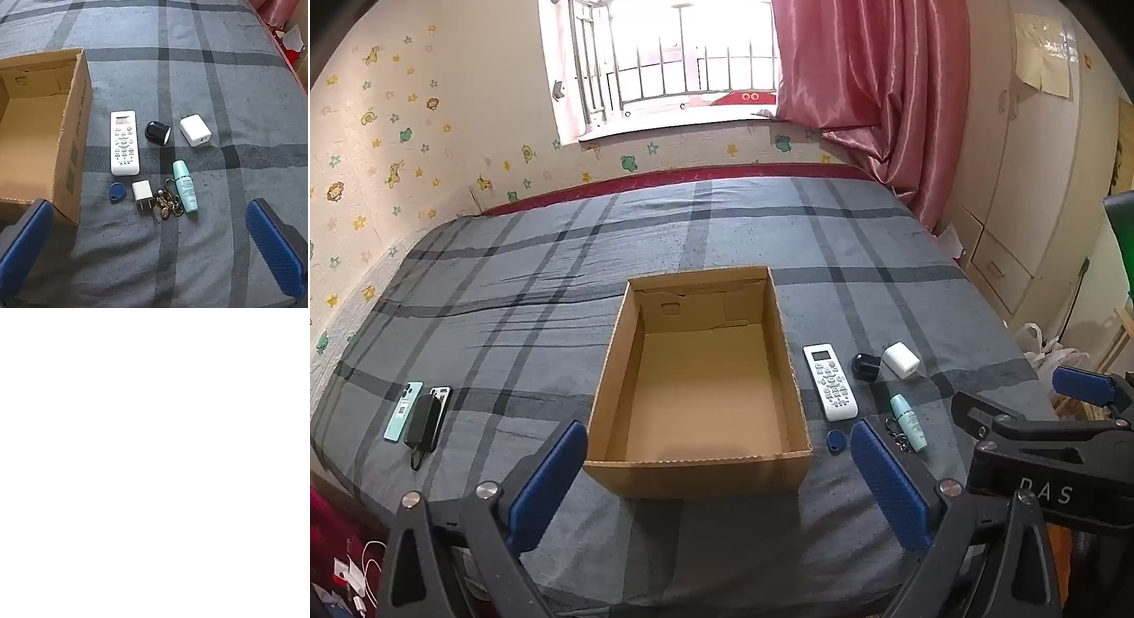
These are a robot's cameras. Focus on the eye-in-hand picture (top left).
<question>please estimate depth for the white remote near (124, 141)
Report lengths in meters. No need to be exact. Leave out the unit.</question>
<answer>0.41</answer>
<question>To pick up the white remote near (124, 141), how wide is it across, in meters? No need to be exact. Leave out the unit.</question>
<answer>0.05</answer>
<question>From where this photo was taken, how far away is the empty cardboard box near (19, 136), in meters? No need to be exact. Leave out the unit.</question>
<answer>0.43</answer>
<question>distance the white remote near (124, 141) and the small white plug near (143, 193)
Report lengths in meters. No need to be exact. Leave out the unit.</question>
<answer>0.10</answer>
